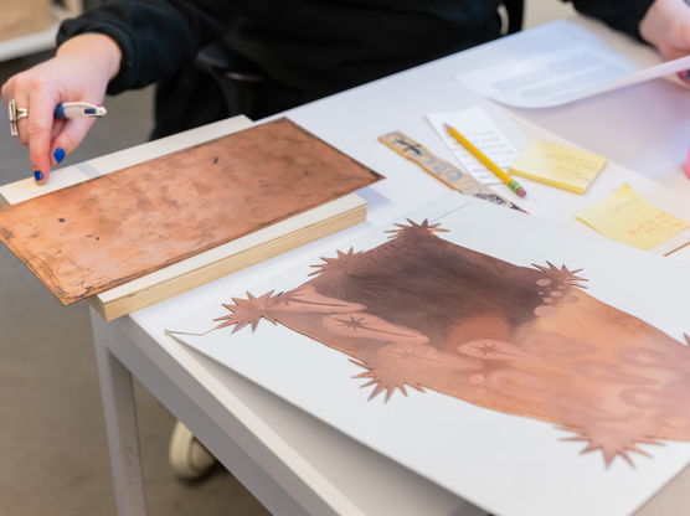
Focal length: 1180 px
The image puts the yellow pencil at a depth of 4.2 ft.
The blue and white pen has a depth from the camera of 4.0 ft.
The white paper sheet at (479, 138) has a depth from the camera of 4.4 ft.
